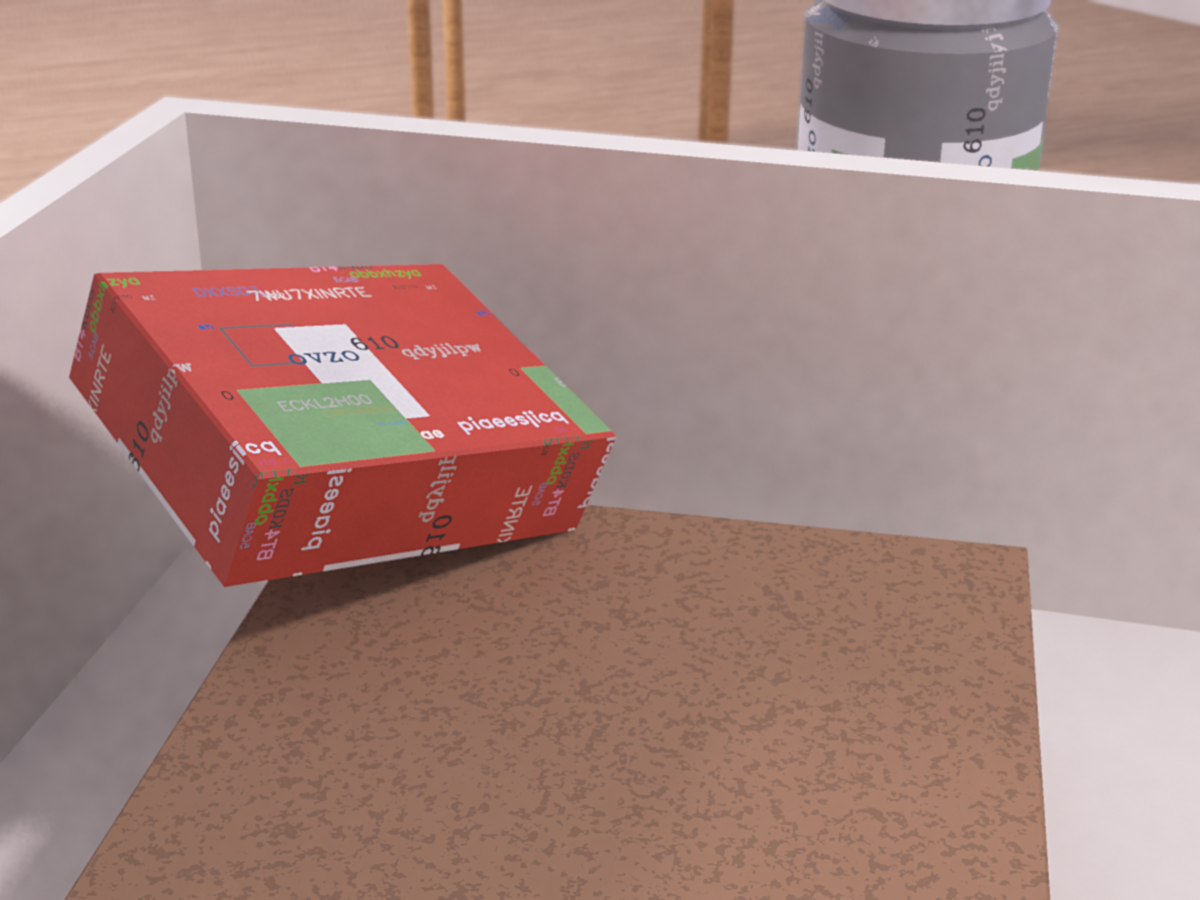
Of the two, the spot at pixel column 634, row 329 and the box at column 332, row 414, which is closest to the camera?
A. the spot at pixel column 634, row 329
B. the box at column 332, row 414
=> B.
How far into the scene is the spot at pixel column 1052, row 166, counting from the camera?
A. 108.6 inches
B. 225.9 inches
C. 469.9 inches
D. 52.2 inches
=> A.
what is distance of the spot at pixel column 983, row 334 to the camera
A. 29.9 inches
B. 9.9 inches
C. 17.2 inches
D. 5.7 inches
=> C.
